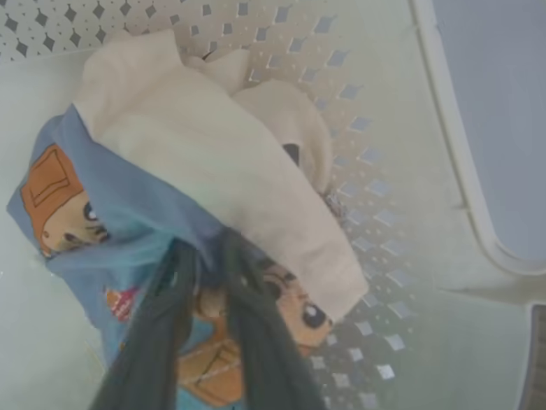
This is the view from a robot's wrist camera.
From where the camera stands, is the spot at pixel [23, 121] or the spot at pixel [71, 311] closer? -> the spot at pixel [23, 121]
How far does the spot at pixel [37, 327] sit from the spot at pixel [42, 341]? -> approx. 0.9cm
Along the viewing direction, how far away is the spot at pixel [42, 341]? -> approx. 16.8cm
How far away does the spot at pixel [28, 285] sit from the point where this was shot? -> approx. 16.2cm
What distance separates the spot at pixel [37, 327] from the camera? -> approx. 16.6cm
Check: the spot at pixel [12, 345] nearer than 8cm to camera? Answer yes or no. -> no
What's the camera depth reading for the spot at pixel [65, 403]? -> approx. 17.4cm
Distance from the spot at pixel [23, 121] to the spot at pixel [65, 403]? -> approx. 15.1cm
